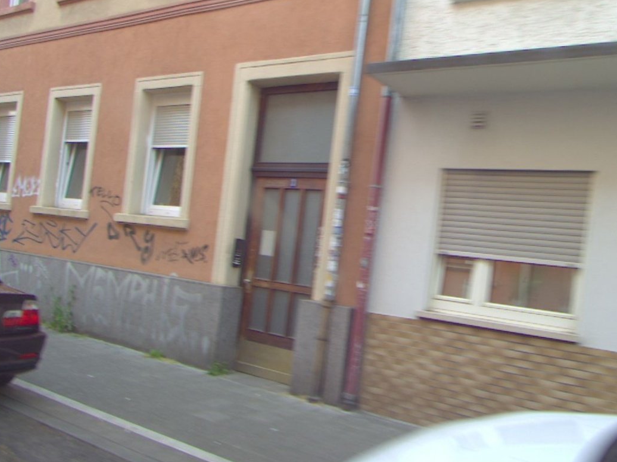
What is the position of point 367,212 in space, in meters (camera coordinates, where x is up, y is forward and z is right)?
(0.19, 6.19, 0.63)

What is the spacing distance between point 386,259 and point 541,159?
1.81 metres

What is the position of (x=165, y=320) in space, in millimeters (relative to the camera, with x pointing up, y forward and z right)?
(-1128, 7836, -1804)

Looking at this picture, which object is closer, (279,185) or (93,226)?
(279,185)

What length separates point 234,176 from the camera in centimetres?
757

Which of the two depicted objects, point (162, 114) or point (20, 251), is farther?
point (20, 251)

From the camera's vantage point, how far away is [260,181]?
299 inches

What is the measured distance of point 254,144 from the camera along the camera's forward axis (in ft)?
25.3

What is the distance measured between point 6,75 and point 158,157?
4097 mm

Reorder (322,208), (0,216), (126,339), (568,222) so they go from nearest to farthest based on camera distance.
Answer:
(568,222), (322,208), (126,339), (0,216)

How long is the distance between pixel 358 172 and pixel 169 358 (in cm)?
350

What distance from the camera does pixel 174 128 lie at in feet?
28.7

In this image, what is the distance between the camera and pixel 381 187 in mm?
6043

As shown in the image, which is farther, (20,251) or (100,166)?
(20,251)

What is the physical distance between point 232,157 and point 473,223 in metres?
3.39

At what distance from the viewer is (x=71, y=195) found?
35.0 ft

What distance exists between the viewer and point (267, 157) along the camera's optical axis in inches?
300

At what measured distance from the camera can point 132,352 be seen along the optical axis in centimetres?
805

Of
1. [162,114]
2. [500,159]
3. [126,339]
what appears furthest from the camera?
[162,114]

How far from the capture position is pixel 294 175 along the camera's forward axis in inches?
283

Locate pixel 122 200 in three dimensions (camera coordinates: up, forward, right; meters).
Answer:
(0.40, 8.94, -2.60)

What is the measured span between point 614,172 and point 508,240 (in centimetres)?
106

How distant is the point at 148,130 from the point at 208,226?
6.86 feet
